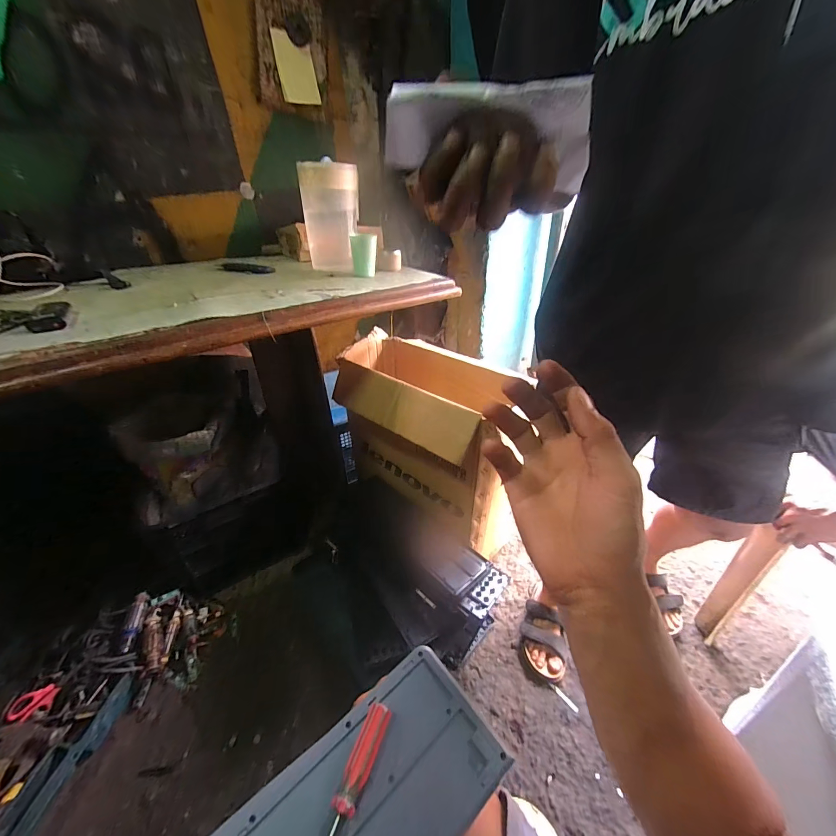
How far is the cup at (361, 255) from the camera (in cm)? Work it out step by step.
Endpoints: (363, 232), (363, 277)
Real size ≈ 11.0 cm
Apparent size = 277 - 232 = 45 px
Focal length ≈ 360 px
Distance = focal length * real size / apparent size = 360 * 11.0 / 45 = 88.0 cm
